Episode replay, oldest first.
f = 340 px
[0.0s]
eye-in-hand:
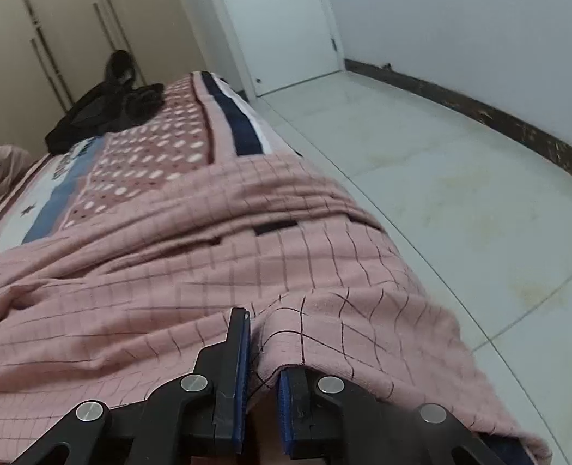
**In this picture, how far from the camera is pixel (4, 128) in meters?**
Approximately 1.47 meters.

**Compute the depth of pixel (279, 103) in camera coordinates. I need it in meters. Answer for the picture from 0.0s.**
2.23 meters.

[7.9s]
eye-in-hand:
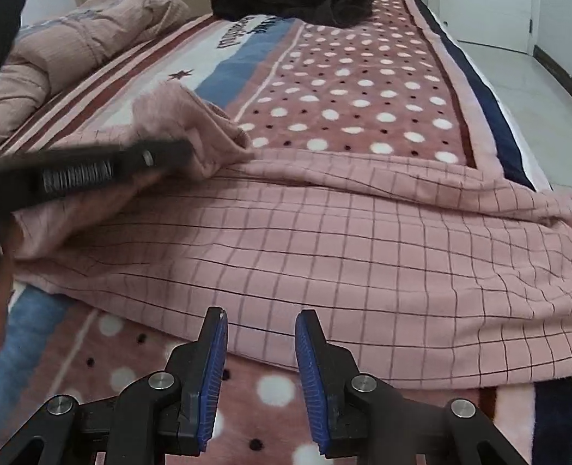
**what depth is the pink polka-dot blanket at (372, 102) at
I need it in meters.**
Somewhere near 0.34 meters.

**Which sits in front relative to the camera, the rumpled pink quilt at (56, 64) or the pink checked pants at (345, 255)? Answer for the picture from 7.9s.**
It's the pink checked pants.

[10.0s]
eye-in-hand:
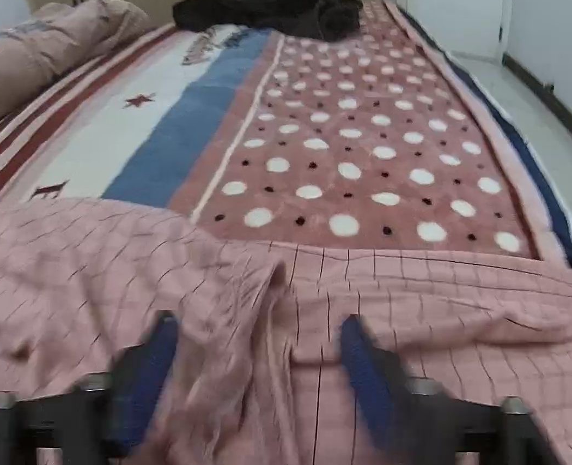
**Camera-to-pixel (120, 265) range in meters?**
0.17 meters from the camera.

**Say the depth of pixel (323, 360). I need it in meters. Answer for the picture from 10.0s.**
Somewhere near 0.14 meters.

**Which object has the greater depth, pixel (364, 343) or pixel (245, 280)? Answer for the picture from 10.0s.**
Pixel (245, 280) is further.

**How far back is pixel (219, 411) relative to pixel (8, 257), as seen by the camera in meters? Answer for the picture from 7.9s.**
I'd say 0.03 meters.

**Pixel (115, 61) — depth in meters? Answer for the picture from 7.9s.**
Around 0.79 meters.

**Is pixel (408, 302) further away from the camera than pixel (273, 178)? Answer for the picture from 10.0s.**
no

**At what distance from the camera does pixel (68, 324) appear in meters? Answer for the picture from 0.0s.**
0.19 meters or so.

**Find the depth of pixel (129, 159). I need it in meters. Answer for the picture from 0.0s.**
It's 0.53 meters away.

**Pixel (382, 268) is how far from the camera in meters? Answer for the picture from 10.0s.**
I'd estimate 0.18 meters.

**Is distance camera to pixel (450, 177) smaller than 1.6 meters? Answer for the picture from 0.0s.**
yes

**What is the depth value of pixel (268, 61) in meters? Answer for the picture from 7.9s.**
I'd say 0.49 meters.

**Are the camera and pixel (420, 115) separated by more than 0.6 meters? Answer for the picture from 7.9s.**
no

